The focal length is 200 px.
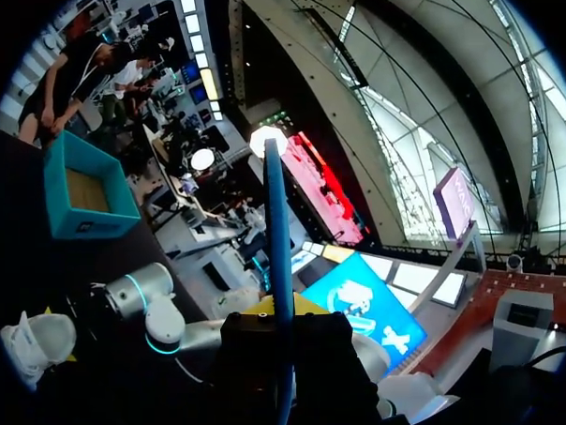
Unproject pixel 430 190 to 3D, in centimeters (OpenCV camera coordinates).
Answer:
(378.7, -58.3, 405.6)

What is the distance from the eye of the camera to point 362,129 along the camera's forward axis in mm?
5082

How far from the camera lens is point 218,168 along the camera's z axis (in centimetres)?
553.0

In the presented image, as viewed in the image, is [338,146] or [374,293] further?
[338,146]

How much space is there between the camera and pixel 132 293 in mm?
323

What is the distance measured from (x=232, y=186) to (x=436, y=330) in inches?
230.61

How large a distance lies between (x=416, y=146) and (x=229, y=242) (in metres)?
4.89

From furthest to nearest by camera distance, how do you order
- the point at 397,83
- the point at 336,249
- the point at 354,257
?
the point at 336,249 > the point at 397,83 > the point at 354,257

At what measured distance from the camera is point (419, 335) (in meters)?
1.08

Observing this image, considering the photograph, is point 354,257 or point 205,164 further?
point 205,164

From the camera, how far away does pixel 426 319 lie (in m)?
1.86

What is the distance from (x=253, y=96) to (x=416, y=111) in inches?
200.65

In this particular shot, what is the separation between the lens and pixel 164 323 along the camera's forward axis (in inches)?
13.16

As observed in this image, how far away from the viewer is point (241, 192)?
5.64 metres

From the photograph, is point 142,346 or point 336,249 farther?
point 336,249

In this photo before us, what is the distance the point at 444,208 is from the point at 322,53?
5.33 m

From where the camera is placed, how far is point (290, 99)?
564.5cm

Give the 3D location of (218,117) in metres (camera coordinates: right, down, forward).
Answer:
(-2.308, -3.394, 6.274)

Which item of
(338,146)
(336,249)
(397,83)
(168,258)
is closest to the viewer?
(168,258)

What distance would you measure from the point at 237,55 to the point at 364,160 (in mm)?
5500

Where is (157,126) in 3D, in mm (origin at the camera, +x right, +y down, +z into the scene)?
(-1858, -1286, 2312)

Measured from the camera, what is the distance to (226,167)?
223.01 inches

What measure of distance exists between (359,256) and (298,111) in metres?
5.51
